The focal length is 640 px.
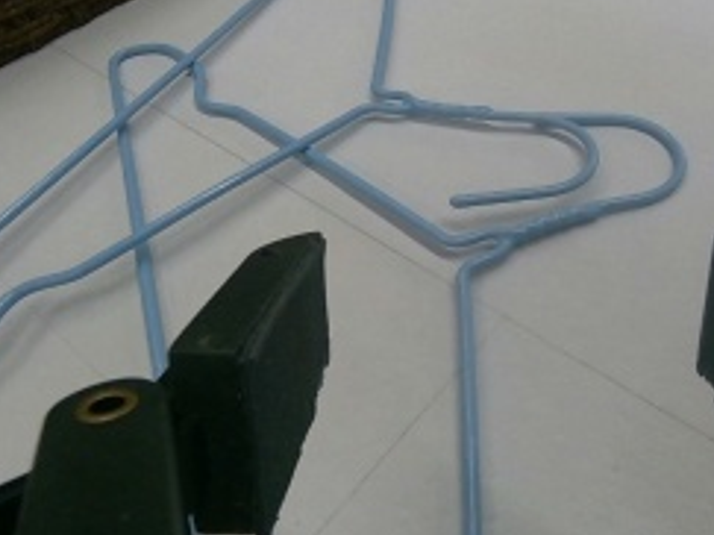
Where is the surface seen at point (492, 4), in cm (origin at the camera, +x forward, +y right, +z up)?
(30.9, 6.8, 13.2)

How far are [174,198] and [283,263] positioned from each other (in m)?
0.18

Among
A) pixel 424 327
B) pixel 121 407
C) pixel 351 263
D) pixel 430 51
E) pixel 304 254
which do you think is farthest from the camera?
pixel 430 51

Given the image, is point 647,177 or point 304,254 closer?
point 304,254

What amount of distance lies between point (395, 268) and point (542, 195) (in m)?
0.06

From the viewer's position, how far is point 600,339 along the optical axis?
0.611 feet

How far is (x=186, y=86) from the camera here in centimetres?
30.8

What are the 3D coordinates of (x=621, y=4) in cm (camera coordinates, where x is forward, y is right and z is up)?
(29.0, 12.8, 12.8)

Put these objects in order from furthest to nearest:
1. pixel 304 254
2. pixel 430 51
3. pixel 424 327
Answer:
pixel 430 51
pixel 424 327
pixel 304 254

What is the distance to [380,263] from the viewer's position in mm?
222

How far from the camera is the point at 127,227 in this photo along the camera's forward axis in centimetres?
25.7

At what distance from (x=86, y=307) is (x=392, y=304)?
0.11 meters

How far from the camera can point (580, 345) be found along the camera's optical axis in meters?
0.19

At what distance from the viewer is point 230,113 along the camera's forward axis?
28.7 centimetres

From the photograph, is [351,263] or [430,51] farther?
[430,51]

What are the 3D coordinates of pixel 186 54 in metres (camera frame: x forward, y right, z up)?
(0.318, -0.080, 0.102)

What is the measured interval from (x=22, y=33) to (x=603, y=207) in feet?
0.97

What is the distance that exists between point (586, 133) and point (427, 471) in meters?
0.14

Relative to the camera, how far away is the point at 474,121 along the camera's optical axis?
0.26 metres

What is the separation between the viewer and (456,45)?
0.958ft

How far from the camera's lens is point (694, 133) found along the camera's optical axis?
230mm

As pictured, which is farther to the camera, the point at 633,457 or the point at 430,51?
the point at 430,51

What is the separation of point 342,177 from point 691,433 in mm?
149
